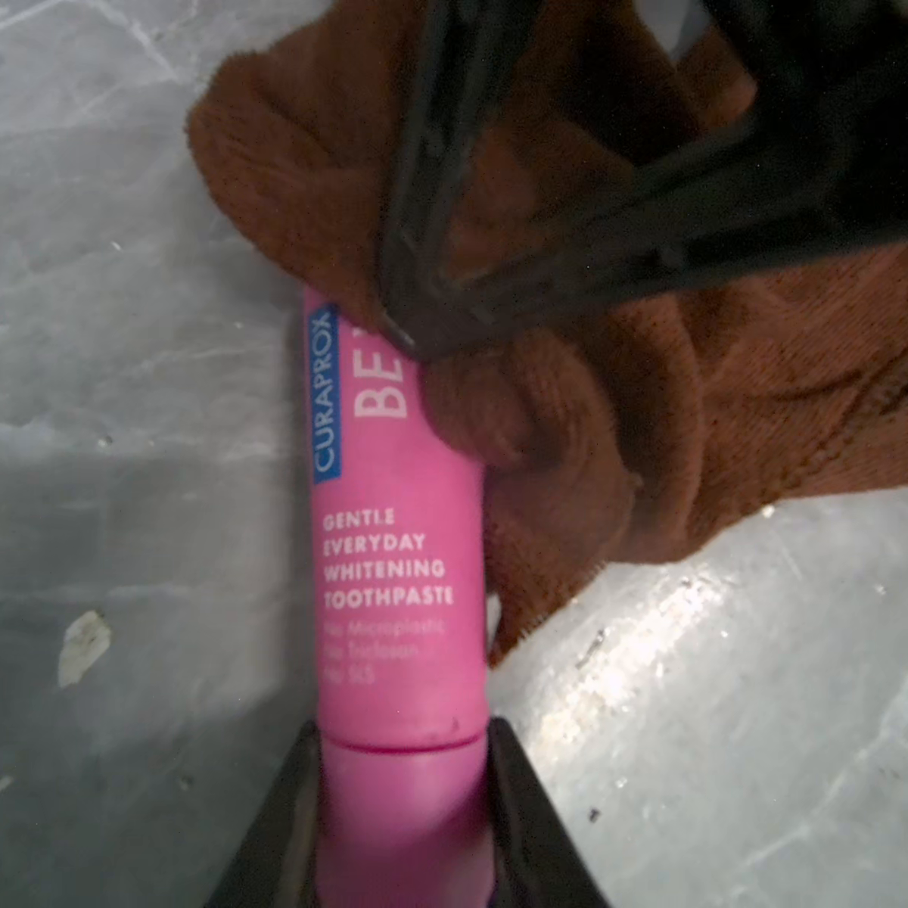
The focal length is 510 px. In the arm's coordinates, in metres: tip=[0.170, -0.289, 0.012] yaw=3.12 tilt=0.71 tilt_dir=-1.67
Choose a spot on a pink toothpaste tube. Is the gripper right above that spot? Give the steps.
Pink toothpaste tube: pixel (394, 551)
Spot straight below the gripper: (420, 742)
Gap right in the picture ≈ -0.006 m
Gap up in the picture ≈ 0.032 m
Picture right, in the arm's axes = (cos(yaw), sin(yaw)) = (cos(3.12), sin(3.12)) = (-1.000, 0.022)
Picture up, in the arm's axes = (-sin(yaw), cos(yaw)) = (-0.022, -1.000)
Move = gap right × picture right + gap up × picture up = -0.006 × (-1.000, 0.022) + 0.032 × (-0.022, -1.000) = (0.005, -0.032) m
New position = tip + move = (0.170, -0.289) + (0.005, -0.032) = (0.175, -0.321) m
Length of the move = √(0.005² + (-0.032)²) = 0.032 m
Lined up (within 0.02 m)? 0.032 ≥ 0.02, so no
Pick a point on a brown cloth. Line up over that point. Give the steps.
Brown cloth: pixel (734, 392)
Spot straight below the gripper: (420, 742)
Gap right in the picture ≈ 0.067 m
Gap up in the picture ≈ 0.064 m
Picture right, in the arm's axes = (cos(yaw), sin(yaw)) = (cos(3.12), sin(3.12)) = (-1.000, 0.022)
Picture up, in the arm's axes = (-sin(yaw), cos(yaw)) = (-0.022, -1.000)
Move = gap right × picture right + gap up × picture up = 0.067 × (-1.000, 0.022) + 0.064 × (-0.022, -1.000) = (-0.068, -0.063) m
New position = tip + move = (0.170, -0.289) + (-0.068, -0.063) = (0.102, -0.352) m
Length of the move = √((-0.068)² + (-0.063)²) = 0.093 m
Lined up before moving (within 0.02 m)? 0.093 ≥ 0.02, so no
